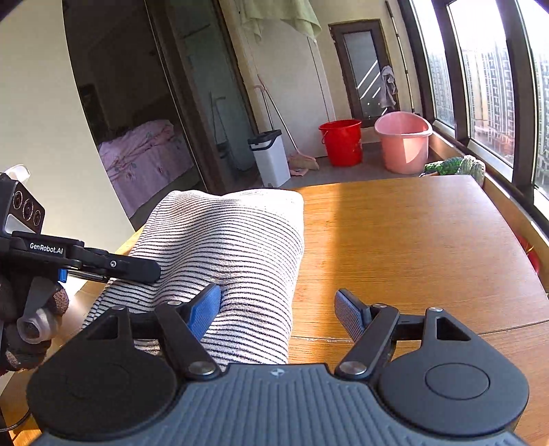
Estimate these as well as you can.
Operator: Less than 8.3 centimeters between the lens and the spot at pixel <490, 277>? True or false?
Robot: False.
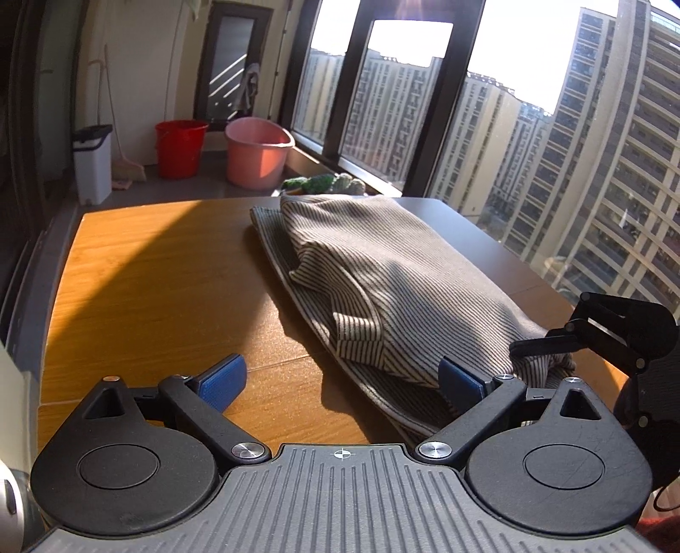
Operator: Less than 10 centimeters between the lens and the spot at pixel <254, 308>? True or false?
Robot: False.
